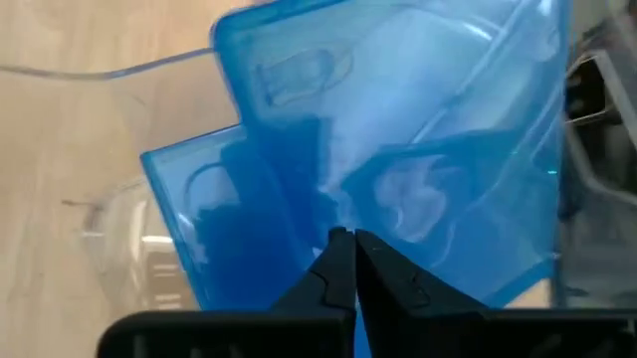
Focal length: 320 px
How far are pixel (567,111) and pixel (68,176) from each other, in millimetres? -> I get 319 mm.
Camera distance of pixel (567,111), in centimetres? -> About 23.1 cm.
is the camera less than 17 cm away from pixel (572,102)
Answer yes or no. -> No.
